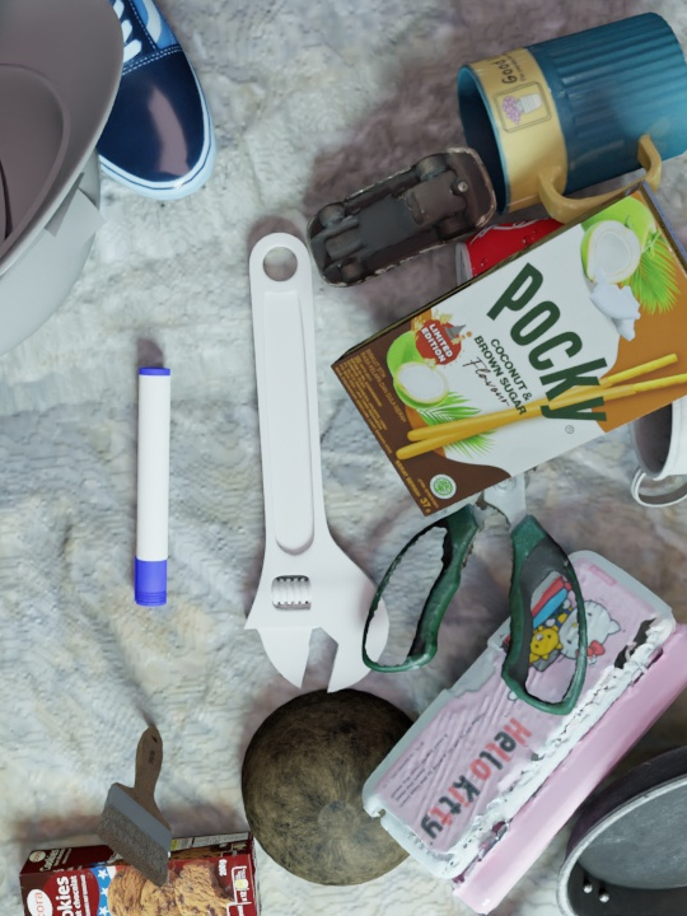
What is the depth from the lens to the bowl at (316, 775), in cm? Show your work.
Opposite edges: (335, 691), (333, 886)
True span across the view ~ 11.7 cm
Apparent span = sqrt((335 - 333)**2 + (886 - 691)**2) = 195 px
Focal length ~ 1170 px
Distance from the camera = focal length * true span / apparent span = 1170 * 11.7 / 195 = 70.2 cm
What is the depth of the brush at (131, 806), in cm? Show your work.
Opposite edges: (147, 726), (165, 884)
True span across the view ~ 8.9 cm
Apparent span = sqrt((165 - 147)**2 + (884 - 726)**2) = 159 px
Distance from the camera = focal length * true span / apparent span = 1170 * 8.9 / 159 = 65.5 cm
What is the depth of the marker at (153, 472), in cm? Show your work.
Opposite edges: (156, 367), (150, 606)
True span across the view ~ 14.3 cm
Apparent span = sqrt((156 - 150)**2 + (606 - 367)**2) = 239 px
Distance from the camera = focal length * true span / apparent span = 1170 * 14.3 / 239 = 70.0 cm
